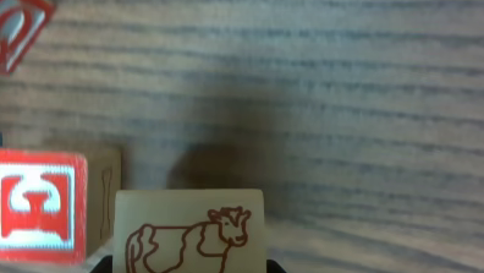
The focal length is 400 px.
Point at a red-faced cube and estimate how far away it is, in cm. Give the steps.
Pixel: (49, 191)
Endpoints: (51, 153), (51, 262)
Size in the image = 262 − 153 = 109 px
True size ≈ 2.9 cm
Distance = focal length × true size ÷ size in the image = 400 × 2.9 ÷ 109 = 10.6 cm
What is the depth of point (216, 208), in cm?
8.1
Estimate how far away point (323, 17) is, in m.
0.126
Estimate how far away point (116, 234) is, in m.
0.080
